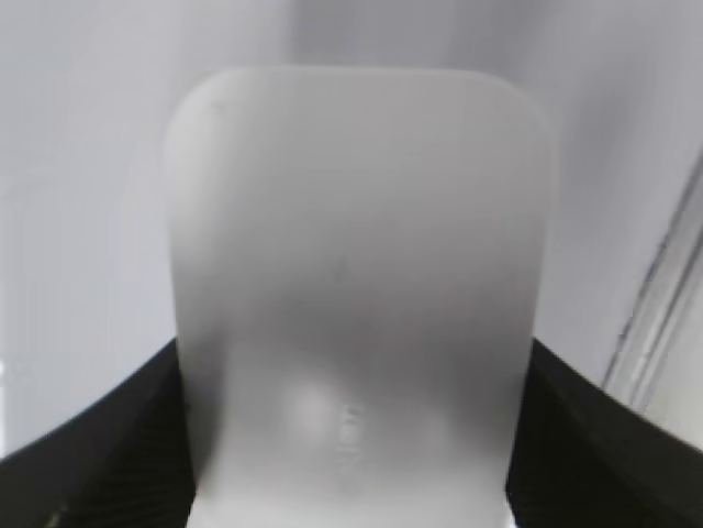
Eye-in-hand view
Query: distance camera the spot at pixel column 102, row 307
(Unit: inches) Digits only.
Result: 8.3
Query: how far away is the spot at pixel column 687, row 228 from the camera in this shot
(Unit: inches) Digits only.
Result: 7.7
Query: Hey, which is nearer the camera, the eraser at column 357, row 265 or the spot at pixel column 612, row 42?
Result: eraser at column 357, row 265
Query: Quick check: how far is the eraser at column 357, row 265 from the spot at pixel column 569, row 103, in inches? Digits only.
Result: 5.1
